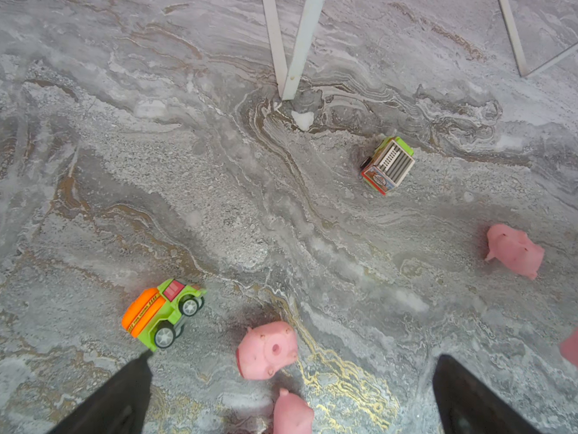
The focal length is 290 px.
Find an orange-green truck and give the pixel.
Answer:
(163,314)

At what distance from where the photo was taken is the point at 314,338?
0.789ft

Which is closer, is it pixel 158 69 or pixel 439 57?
pixel 158 69

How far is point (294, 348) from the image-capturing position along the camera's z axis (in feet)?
0.70

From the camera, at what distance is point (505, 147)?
30.5 centimetres

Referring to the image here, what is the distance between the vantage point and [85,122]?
0.23m

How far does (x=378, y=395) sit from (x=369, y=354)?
0.099 ft

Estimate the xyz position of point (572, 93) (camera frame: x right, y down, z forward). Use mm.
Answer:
(336, -136, 336)

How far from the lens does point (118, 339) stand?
214 millimetres

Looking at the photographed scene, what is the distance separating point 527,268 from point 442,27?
0.812 ft

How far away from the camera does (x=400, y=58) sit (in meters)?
0.30

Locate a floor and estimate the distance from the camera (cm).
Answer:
(226,236), 23.8 cm

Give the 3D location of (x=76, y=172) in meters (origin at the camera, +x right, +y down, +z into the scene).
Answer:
(-0.161, -0.032, 0.223)

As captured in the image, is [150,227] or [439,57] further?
[439,57]

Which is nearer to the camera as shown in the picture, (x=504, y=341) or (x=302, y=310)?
(x=302, y=310)

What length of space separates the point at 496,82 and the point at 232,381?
0.38 metres

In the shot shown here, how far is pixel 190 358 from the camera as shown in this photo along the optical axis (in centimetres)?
22.1

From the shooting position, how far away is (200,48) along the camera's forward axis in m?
0.26

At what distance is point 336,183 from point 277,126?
7.1cm
